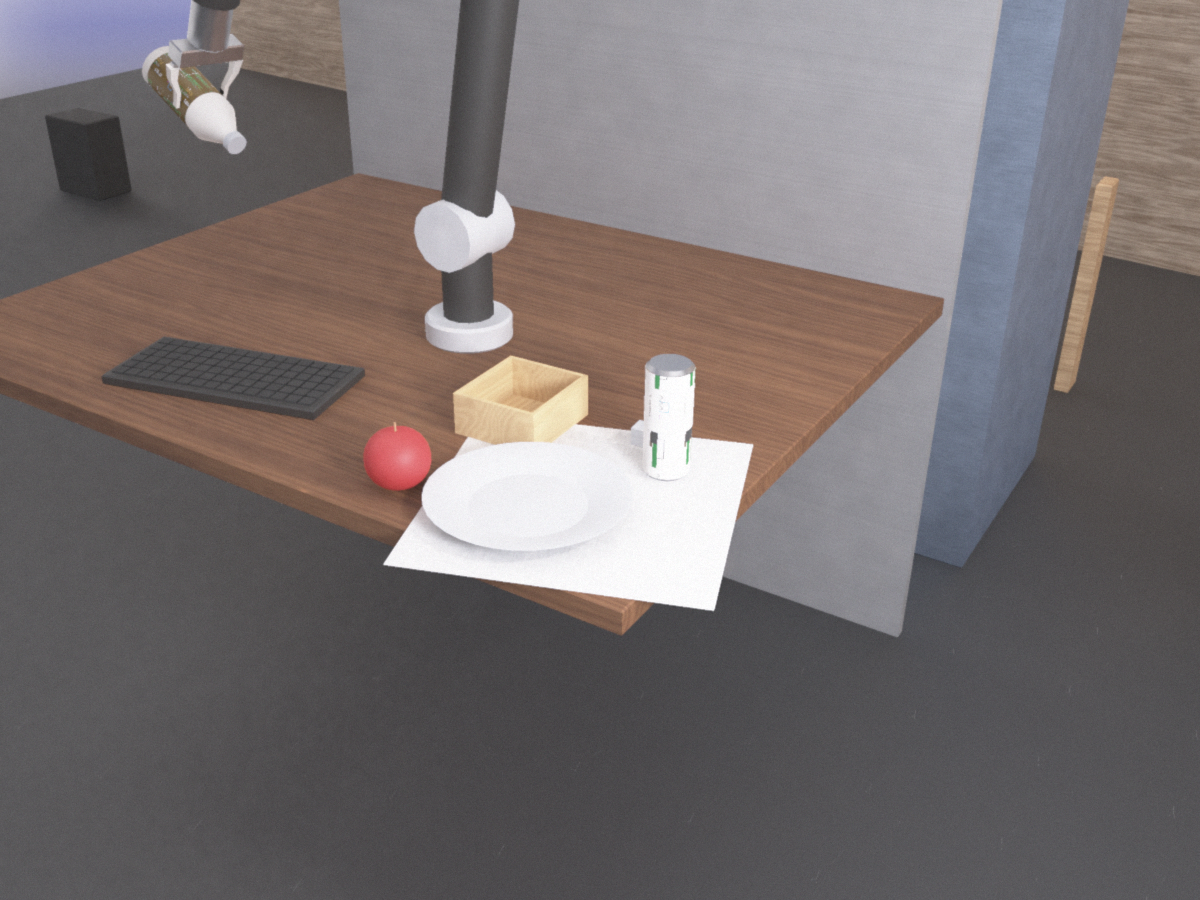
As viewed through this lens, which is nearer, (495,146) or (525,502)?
(525,502)

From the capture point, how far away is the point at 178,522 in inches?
96.48

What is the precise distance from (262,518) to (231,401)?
3.284 feet

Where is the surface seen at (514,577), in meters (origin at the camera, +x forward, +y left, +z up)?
(1.204, 0.083, -0.124)

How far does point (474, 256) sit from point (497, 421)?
285mm

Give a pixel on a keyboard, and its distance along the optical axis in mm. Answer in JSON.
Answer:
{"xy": [236, 377], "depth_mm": 1549}

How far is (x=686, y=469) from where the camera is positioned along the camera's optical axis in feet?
4.491

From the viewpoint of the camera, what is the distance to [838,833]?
1.754 m

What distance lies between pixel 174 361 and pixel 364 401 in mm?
266

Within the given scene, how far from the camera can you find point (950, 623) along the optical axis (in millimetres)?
2188

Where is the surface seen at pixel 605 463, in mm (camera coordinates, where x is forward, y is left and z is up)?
(1366, -6, -15)

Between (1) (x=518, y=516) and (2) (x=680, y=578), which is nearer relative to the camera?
(2) (x=680, y=578)

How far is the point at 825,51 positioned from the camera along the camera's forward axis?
1.795 meters

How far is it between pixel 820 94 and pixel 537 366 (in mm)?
664

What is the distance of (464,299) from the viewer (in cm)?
164.5

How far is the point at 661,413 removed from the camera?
1325mm

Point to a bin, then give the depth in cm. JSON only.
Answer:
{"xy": [524, 394], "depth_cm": 153.7}

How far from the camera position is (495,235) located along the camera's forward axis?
1619mm

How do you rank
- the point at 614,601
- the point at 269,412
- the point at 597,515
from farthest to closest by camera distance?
the point at 269,412 > the point at 597,515 > the point at 614,601
